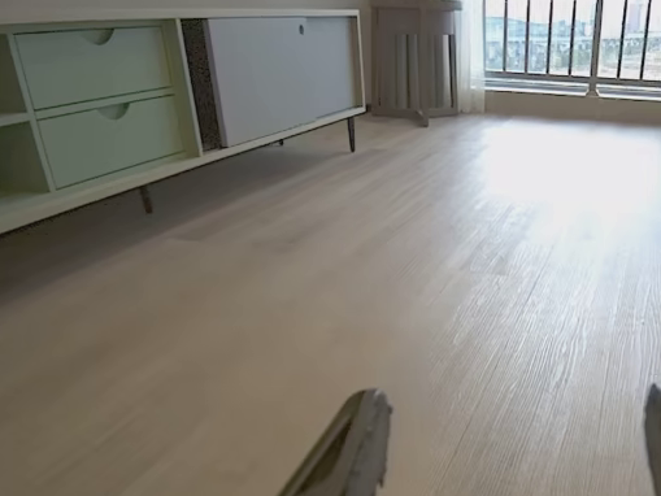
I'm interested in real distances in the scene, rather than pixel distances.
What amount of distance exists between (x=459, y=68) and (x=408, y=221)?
183.3cm

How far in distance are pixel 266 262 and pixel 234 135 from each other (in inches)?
19.83

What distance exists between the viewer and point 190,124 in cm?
177.6

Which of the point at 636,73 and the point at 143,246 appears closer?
the point at 143,246

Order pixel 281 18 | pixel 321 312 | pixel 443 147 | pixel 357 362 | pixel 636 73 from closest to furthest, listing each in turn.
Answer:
pixel 357 362 < pixel 321 312 < pixel 281 18 < pixel 443 147 < pixel 636 73

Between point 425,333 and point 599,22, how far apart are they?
2724mm

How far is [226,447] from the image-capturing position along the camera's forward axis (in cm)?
90.3

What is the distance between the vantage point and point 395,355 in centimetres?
108.5

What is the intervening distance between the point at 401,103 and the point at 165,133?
70.69 inches

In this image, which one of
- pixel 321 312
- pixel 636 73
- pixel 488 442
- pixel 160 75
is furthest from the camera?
pixel 636 73

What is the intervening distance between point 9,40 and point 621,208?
4.812 ft

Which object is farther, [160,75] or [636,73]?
[636,73]

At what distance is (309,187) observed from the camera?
2.13m

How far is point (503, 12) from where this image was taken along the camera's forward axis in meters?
3.42

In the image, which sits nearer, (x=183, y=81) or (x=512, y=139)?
(x=183, y=81)

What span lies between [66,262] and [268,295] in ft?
1.73

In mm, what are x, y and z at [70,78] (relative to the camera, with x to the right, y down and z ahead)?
(-497, -333, 1484)

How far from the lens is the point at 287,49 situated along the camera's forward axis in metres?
2.10

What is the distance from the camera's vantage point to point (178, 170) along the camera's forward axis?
1.73 metres

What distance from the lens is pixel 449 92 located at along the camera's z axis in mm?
3258

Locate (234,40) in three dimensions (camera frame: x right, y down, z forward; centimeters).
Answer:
(-23.7, -54.5, 187.6)

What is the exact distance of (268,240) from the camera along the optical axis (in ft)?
5.53

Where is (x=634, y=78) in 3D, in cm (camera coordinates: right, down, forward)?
(157.7, -91.6, 319.4)
